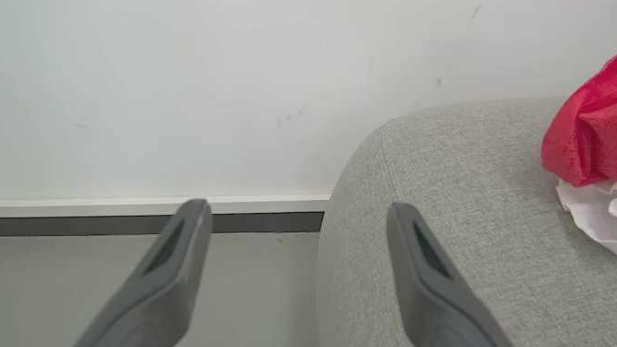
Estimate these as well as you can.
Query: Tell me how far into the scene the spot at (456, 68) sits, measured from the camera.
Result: 587 millimetres
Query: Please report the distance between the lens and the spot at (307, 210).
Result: 692 millimetres
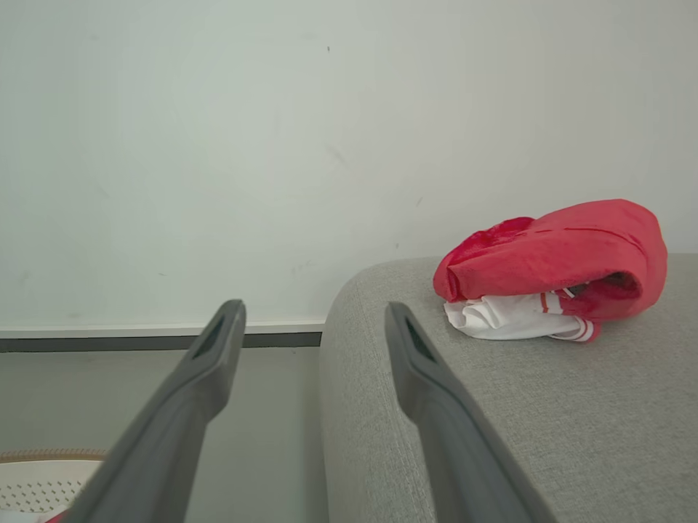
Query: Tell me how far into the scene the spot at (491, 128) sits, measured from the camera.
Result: 663 millimetres
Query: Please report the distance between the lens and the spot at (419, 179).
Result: 687 millimetres
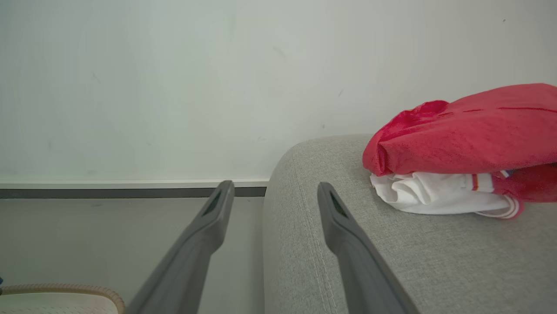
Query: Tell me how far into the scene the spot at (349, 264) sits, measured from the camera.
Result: 70 millimetres
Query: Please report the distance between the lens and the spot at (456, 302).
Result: 134 millimetres
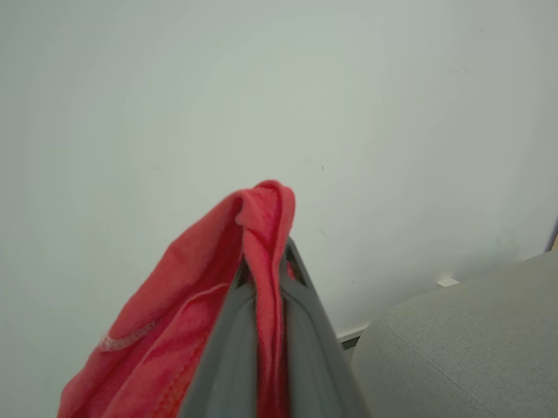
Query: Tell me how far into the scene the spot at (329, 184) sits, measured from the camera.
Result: 702 millimetres
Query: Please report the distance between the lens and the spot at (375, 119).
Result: 707 millimetres
